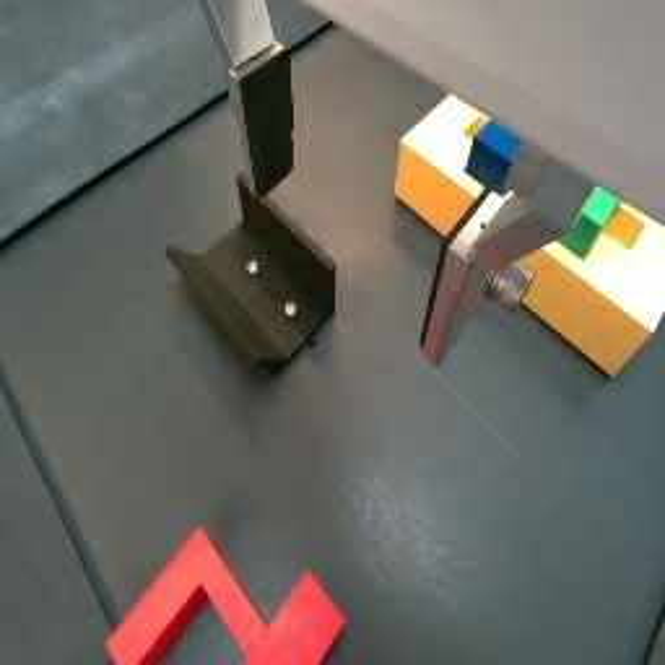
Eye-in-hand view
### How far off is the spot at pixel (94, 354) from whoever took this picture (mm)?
341 millimetres

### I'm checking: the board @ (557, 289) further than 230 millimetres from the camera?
Yes

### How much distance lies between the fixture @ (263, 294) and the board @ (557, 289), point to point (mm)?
246 millimetres

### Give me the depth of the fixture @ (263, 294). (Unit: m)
0.361 metres

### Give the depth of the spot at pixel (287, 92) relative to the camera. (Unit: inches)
6.4 inches

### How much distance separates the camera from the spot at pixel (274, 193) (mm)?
424 millimetres

